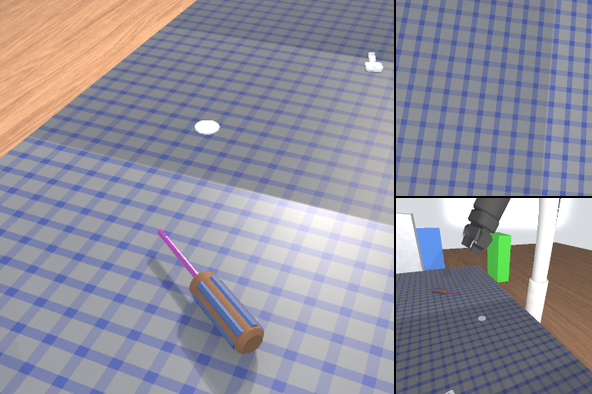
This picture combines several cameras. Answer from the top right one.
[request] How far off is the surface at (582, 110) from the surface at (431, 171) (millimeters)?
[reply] It's about 228 mm.
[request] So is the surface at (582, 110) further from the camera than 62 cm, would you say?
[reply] nope
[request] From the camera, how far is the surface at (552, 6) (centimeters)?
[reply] That's 40.3 cm.
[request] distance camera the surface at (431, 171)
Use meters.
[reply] That's 0.324 m.
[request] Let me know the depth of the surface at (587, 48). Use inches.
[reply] Looks like 15.0 in.
